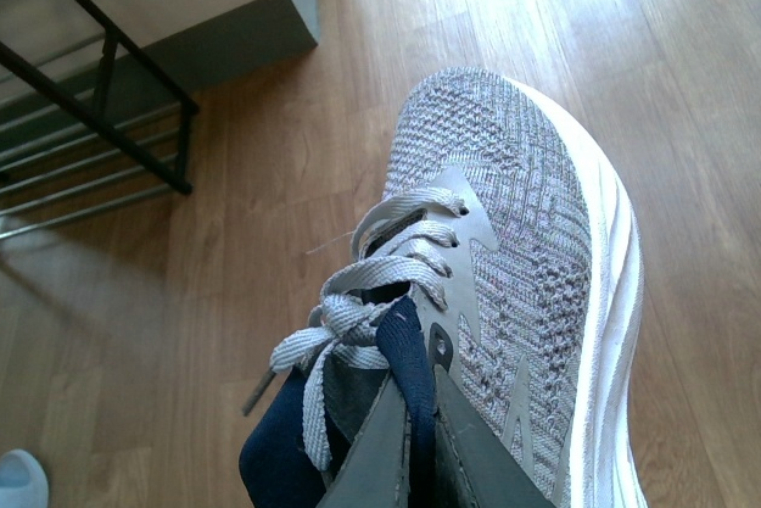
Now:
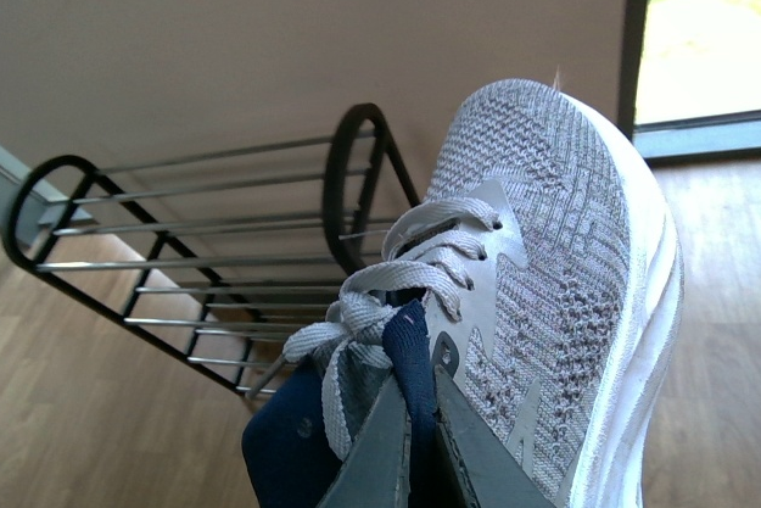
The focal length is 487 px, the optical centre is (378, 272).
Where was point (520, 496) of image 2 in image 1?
on the gripper
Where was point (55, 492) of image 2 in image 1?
out of view
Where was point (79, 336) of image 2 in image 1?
out of view
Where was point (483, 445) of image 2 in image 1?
on the gripper
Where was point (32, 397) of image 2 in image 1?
out of view
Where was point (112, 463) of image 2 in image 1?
hidden
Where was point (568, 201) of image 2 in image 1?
moved
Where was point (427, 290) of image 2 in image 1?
moved
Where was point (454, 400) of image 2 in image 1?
on the gripper
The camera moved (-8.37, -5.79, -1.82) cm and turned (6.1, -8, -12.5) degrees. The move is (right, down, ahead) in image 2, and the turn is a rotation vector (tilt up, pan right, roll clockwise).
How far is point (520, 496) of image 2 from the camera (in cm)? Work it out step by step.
In image 1: it moves with the camera, so can't triangulate
Depth ~ 6.5 cm
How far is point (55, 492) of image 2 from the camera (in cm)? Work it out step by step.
In image 1: out of view, so can't triangulate
Depth ~ 102.8 cm
